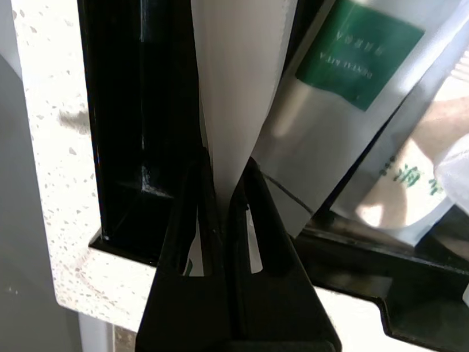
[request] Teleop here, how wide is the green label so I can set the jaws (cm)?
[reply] 2.7
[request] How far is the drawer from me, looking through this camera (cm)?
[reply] 15.8
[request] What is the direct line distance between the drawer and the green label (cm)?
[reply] 8.8
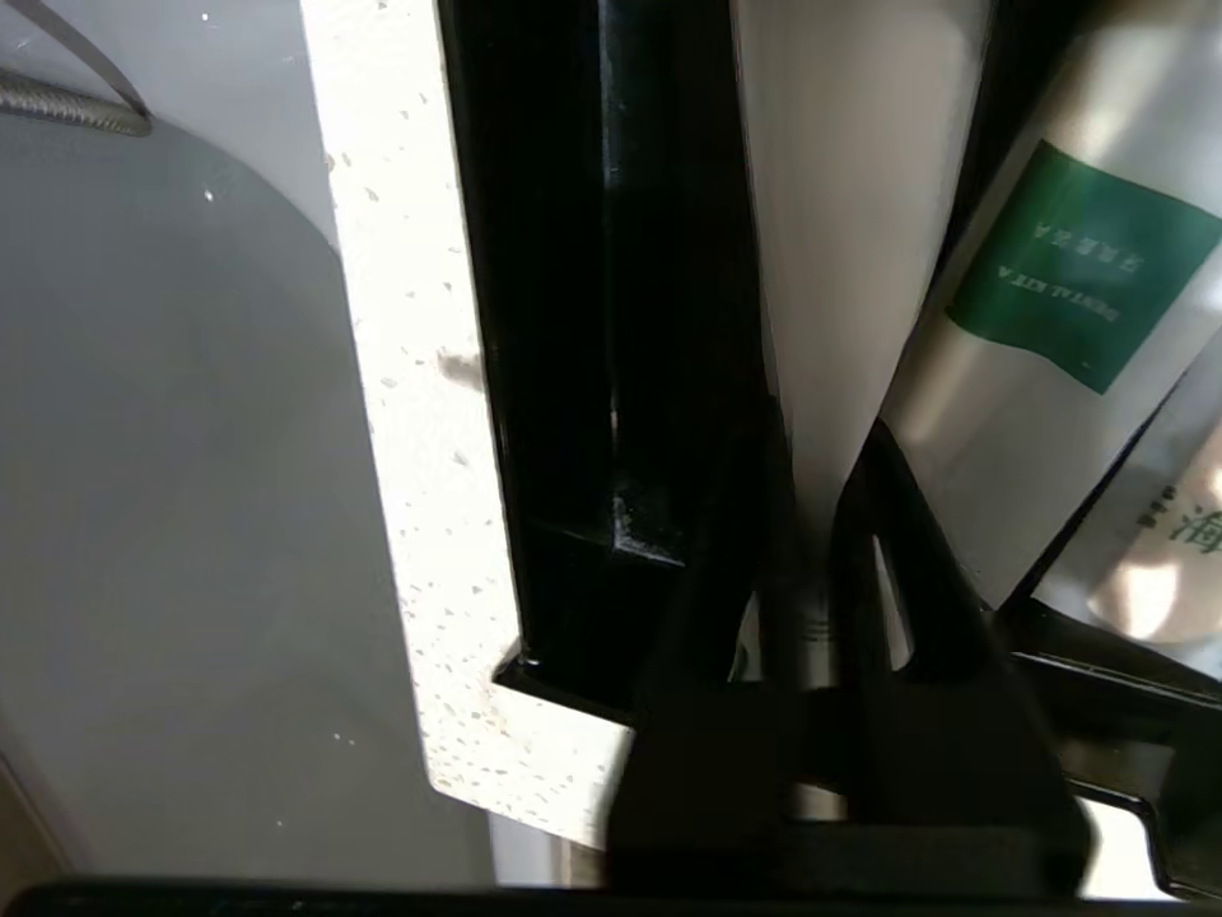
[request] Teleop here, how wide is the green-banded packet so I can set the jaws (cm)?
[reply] 2.7
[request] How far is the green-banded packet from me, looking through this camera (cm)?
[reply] 11.5
